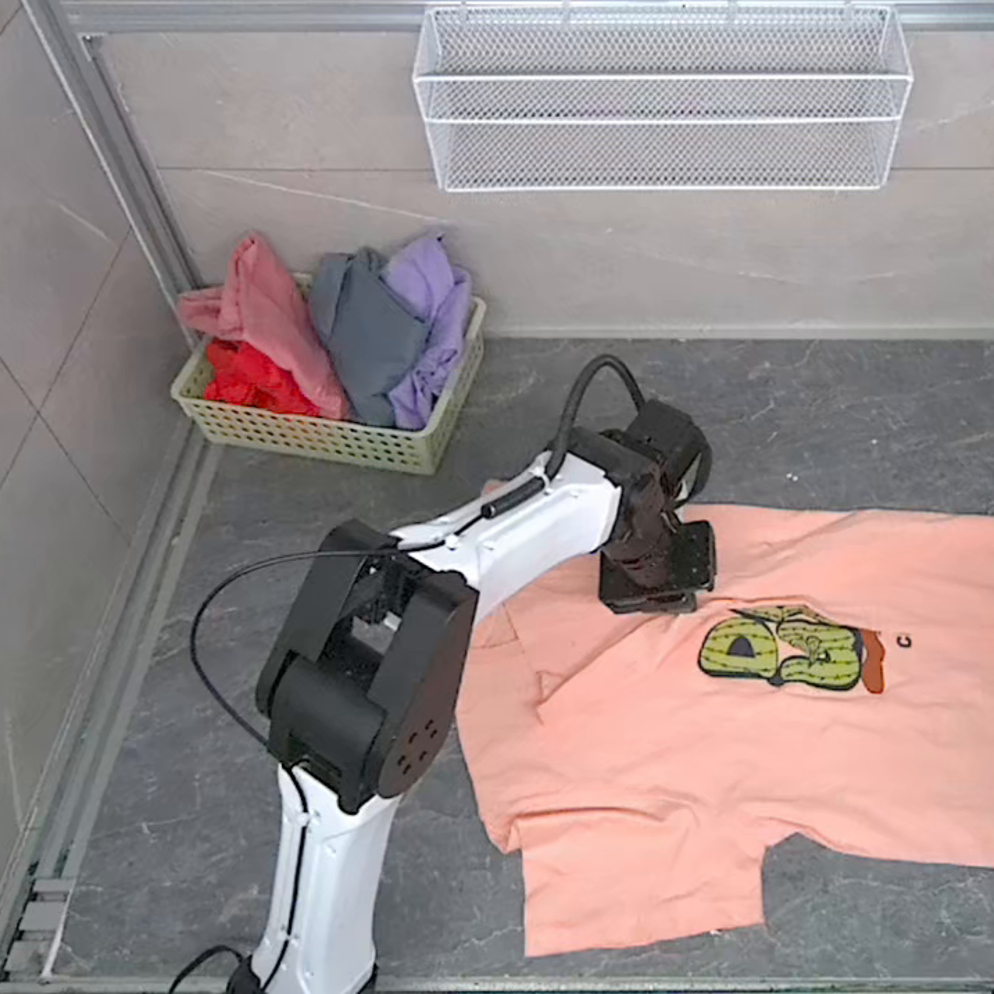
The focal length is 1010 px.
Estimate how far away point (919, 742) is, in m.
0.92
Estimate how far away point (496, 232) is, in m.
1.15
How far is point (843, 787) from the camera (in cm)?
87.3
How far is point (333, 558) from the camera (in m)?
0.55
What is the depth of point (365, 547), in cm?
55.4
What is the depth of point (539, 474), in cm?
65.2
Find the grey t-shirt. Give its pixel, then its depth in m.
(369, 336), 1.090 m
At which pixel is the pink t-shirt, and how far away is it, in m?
(263, 308), 1.073 m
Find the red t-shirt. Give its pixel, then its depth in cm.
(233, 374), 101.1 cm
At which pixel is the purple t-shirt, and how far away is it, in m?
(422, 278), 1.081 m
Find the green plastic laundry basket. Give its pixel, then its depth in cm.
(415, 449), 105.2 cm
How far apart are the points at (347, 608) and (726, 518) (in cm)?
54.4
